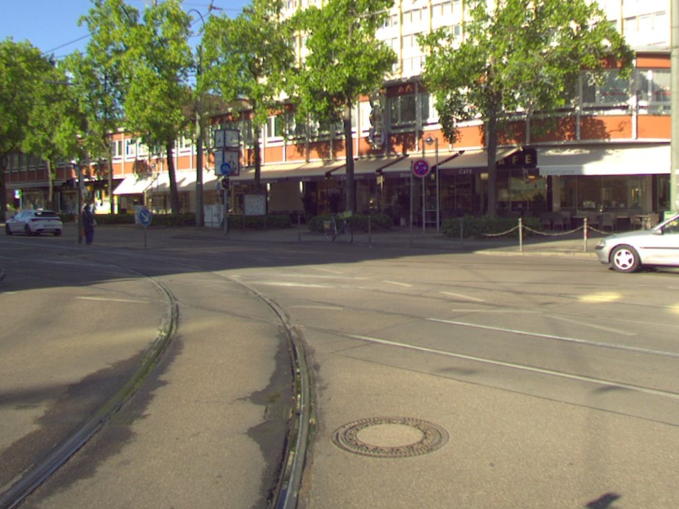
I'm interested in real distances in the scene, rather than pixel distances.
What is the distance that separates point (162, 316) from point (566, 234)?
2236 centimetres

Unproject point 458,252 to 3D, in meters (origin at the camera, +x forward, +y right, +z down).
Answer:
(26.77, 4.79, -0.09)

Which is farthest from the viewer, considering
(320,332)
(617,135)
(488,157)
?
(488,157)

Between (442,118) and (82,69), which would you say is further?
(82,69)

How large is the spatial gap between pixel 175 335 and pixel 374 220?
32.3 m

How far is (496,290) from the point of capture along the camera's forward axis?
16945 mm

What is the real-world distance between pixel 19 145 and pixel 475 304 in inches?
2577

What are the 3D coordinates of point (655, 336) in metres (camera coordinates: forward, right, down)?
(9.96, 4.75, 1.19)

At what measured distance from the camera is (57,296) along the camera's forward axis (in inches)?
752

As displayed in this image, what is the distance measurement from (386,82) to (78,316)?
2229cm

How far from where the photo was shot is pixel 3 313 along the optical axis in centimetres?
1593

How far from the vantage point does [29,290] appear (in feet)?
68.3

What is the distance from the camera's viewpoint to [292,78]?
38451 mm

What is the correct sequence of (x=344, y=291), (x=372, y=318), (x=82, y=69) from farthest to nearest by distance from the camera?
(x=82, y=69)
(x=344, y=291)
(x=372, y=318)

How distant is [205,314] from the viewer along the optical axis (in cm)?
1428

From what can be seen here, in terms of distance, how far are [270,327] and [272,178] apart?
33041 mm

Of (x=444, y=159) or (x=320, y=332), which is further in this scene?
(x=444, y=159)

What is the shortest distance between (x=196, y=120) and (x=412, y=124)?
15712mm

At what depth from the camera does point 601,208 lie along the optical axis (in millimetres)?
34282

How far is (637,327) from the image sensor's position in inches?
425

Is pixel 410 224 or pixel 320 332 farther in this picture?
pixel 410 224

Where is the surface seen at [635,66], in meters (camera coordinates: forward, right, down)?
(28.09, 12.94, -7.98)

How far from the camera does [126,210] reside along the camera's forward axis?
57.6 metres
